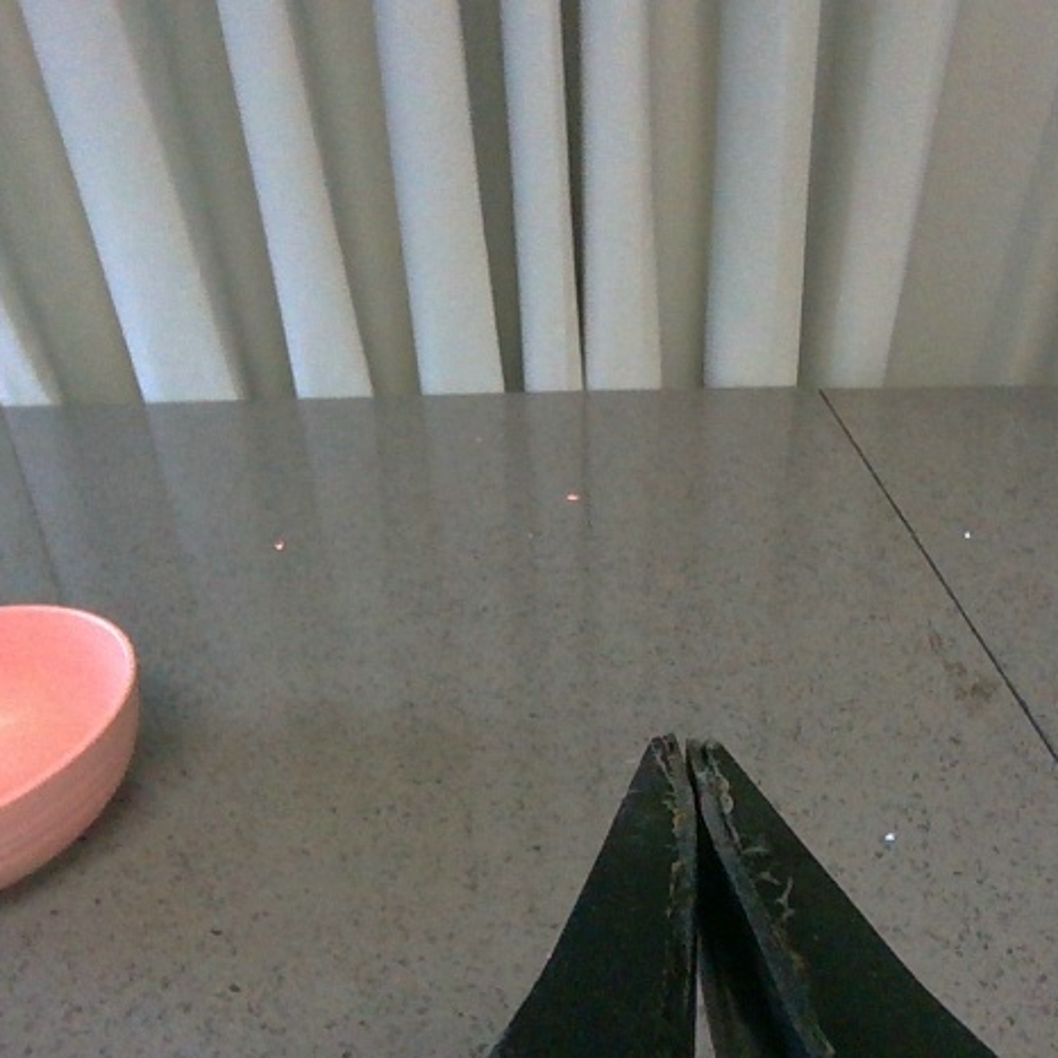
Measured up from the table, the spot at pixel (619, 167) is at 16.7 cm.
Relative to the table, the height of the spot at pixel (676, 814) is 19.3 cm.
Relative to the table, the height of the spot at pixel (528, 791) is 0.0 cm.
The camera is 25.6 cm above the table.
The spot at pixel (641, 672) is 0.0 cm above the table.
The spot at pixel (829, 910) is 19.5 cm above the table.
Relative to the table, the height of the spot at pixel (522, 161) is 17.1 cm.
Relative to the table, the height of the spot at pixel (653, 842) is 19.3 cm.
